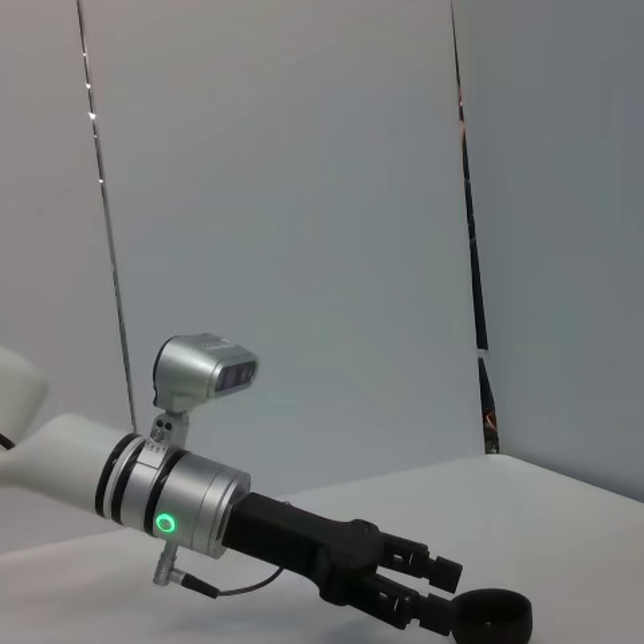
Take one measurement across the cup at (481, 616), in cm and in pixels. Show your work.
Real span: about 4.6 cm
Edge pixels: (452, 616), (531, 616)
Apparent span = 531 - 452 = 79 px
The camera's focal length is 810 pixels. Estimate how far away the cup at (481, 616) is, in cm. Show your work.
Distance = focal length * real span / apparent span = 810 * 4.6 / 79 = 47.2 cm
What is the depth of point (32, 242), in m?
0.78
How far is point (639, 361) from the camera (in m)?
0.75
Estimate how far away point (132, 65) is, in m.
0.80
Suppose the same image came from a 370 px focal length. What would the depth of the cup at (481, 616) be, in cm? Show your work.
Distance = focal length * real span / apparent span = 370 * 4.6 / 79 = 21.5 cm
